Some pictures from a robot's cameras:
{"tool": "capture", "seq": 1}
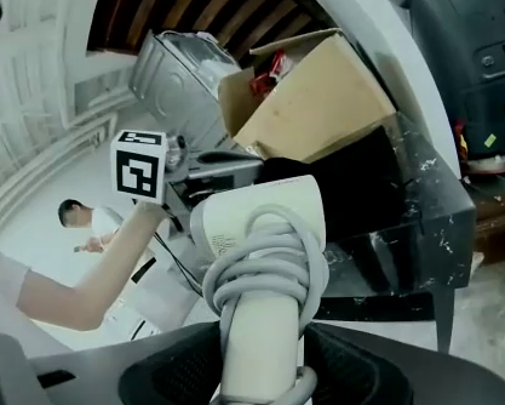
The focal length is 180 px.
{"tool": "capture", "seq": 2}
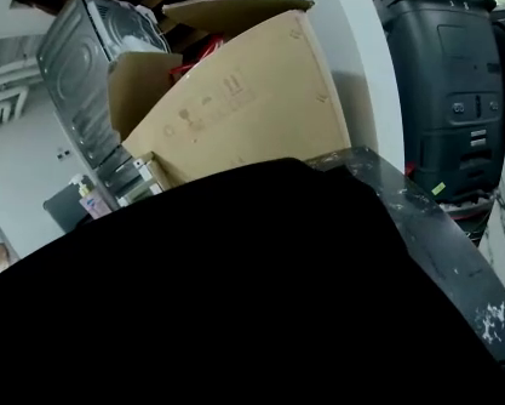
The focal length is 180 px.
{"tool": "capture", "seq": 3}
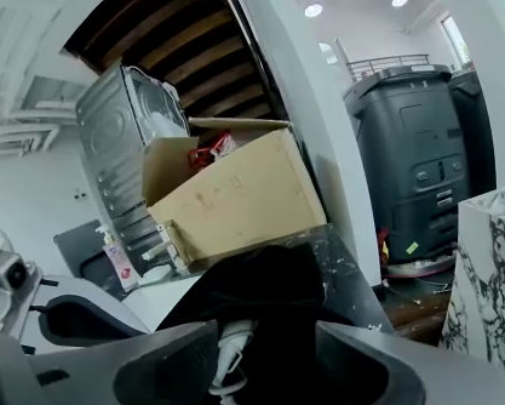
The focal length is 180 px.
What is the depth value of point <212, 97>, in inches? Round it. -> 76 inches
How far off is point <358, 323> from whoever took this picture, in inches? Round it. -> 6 inches
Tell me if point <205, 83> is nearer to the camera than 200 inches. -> yes
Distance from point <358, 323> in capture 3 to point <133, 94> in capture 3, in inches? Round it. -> 50 inches
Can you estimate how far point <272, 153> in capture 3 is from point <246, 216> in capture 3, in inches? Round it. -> 8 inches
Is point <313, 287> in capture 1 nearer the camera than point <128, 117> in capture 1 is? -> yes
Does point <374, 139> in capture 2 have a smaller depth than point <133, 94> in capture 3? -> yes
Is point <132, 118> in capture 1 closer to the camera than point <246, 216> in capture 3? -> no
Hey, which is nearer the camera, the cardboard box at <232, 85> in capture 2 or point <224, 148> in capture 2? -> the cardboard box at <232, 85> in capture 2
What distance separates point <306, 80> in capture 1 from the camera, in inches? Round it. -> 20 inches
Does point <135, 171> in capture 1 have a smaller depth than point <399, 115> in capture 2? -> yes
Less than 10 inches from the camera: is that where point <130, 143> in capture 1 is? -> yes
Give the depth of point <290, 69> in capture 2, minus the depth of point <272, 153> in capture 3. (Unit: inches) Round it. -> -6 inches
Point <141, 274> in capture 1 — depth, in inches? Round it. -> 47 inches
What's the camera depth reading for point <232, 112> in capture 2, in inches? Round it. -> 15 inches
